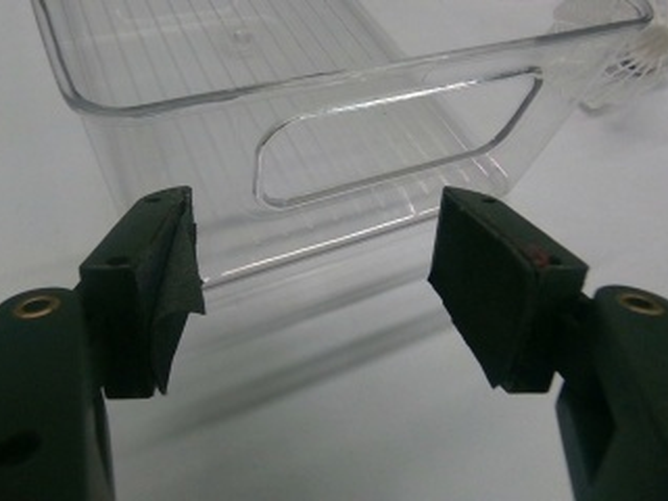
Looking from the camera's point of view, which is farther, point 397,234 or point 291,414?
point 397,234

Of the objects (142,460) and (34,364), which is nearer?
(34,364)

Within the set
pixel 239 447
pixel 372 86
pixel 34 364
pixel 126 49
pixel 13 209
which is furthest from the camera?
pixel 126 49

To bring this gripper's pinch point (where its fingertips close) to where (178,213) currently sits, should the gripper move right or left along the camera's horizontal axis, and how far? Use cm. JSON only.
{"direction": "left", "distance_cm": 2.8}

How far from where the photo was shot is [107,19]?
0.709 ft

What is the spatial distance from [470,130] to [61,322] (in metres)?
0.20

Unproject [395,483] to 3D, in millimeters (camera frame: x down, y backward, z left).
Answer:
(68, -133, -18)

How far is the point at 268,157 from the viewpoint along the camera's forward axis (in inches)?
7.31

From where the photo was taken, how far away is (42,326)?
65 millimetres

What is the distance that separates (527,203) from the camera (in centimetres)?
20.1

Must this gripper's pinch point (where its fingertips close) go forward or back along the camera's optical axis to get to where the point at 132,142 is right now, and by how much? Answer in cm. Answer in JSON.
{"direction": "back", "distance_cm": 1.8}

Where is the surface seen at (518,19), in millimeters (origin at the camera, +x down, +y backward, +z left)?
(-140, -283, -111)

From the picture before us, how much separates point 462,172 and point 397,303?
0.07 metres

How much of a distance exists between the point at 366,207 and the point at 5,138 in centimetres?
14.6

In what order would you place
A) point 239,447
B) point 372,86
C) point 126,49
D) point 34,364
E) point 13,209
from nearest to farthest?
point 34,364, point 372,86, point 239,447, point 13,209, point 126,49

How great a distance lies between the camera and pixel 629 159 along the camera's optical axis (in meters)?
0.23

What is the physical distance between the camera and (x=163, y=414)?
12.9cm

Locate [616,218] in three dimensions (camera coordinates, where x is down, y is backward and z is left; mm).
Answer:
(-14, -206, -122)

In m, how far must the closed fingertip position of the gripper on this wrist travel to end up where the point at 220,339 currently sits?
0.06

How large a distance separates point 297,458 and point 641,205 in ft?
0.61

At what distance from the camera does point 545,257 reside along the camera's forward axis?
82mm

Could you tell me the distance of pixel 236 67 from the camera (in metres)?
0.21

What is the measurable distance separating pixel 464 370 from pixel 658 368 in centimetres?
9.4

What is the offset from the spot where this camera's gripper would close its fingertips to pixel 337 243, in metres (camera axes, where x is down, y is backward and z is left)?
(0.002, -0.064, -0.006)

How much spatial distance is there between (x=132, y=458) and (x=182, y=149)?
86mm

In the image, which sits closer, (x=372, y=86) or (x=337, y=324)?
(x=372, y=86)

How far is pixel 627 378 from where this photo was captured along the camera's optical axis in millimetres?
64
